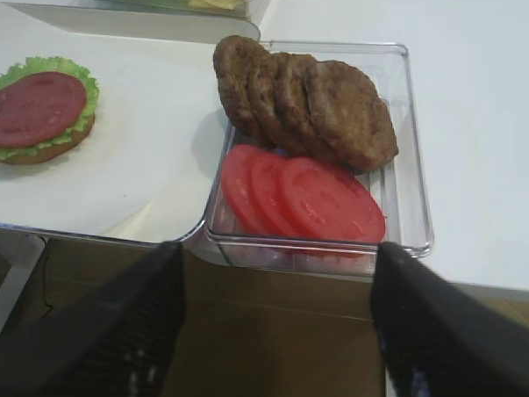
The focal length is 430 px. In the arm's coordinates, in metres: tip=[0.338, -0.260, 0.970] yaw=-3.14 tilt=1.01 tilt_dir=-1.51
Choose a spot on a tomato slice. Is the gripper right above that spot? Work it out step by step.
Tomato slice: pixel (329, 206)
Going straight down, the gripper lands at: (303, 386)
Error right in the image ≈ 0.021 m
Error up in the image ≈ 0.102 m
Image right, in the arm's axes = (cos(yaw), sin(yaw)) = (cos(-3.14), sin(-3.14)) = (-1.000, -0.002)
Image up, in the arm's axes = (-sin(yaw), cos(yaw)) = (0.002, -1.000)
Move = error right × image right + error up × image up = 0.021 × (-1.000, -0.002) + 0.102 × (0.002, -1.000) = (-0.021, -0.102) m
Target = tip + move = (0.338, -0.260) + (-0.021, -0.102) = (0.317, -0.362) m
Length of the move = √((-0.021)² + (-0.102)²) = 0.104 m
Lined up (within 0.02 m)? 0.104 ≥ 0.02, so no
